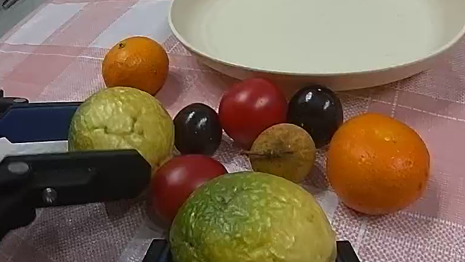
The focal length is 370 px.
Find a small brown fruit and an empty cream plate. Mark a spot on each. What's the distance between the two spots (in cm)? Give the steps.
Small brown fruit: pixel (284, 151), depth ≈ 13.7 cm
Empty cream plate: pixel (464, 15), depth ≈ 17.4 cm
Gap across the image ≈ 13.6 cm
Depth gap = 17.4 − 13.7 = 3.7 cm
Total distance = √(gap across the image² + depth gap²) = √(13.6² + 3.7²) = 14.1 cm
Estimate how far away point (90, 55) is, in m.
0.255
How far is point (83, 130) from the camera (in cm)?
13.2
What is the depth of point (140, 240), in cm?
14.7
